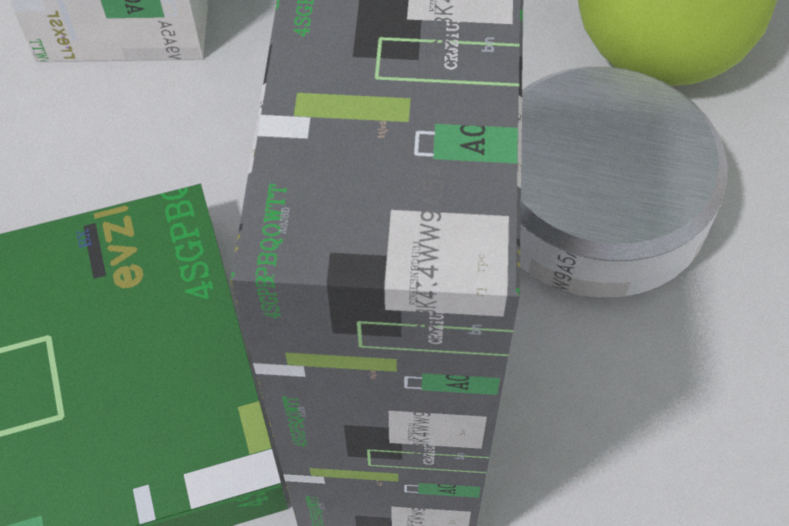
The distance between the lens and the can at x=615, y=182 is 38.3 cm.
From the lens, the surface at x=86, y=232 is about 38.9 cm away.
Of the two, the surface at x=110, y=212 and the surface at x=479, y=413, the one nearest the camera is the surface at x=479, y=413.
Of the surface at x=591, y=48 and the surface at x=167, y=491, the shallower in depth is the surface at x=167, y=491.
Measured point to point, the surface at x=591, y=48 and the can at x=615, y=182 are 9.9 cm apart.
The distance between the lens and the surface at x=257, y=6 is 47.4 cm.
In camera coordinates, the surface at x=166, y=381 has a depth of 35.9 cm.
